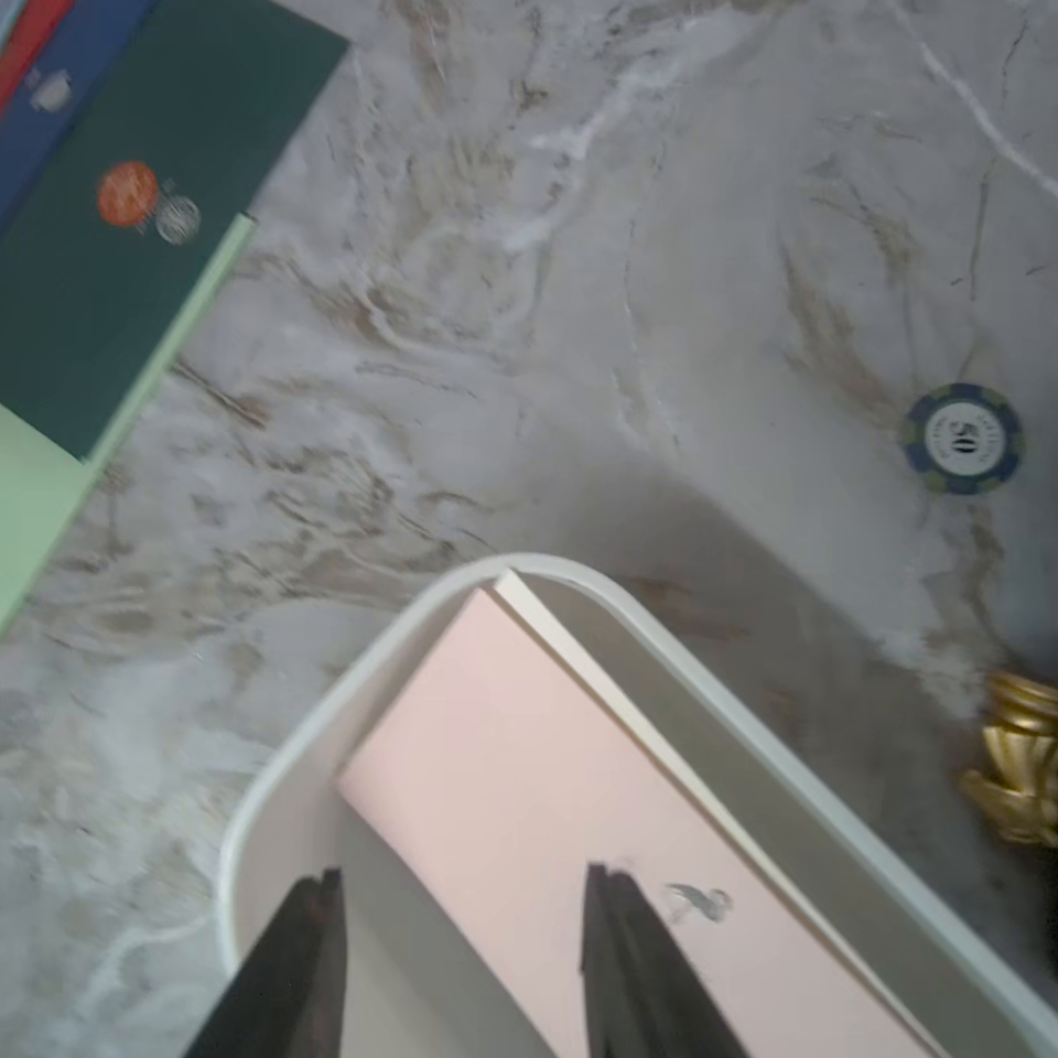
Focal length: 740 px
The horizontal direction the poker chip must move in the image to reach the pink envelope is left.
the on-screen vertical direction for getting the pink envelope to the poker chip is up
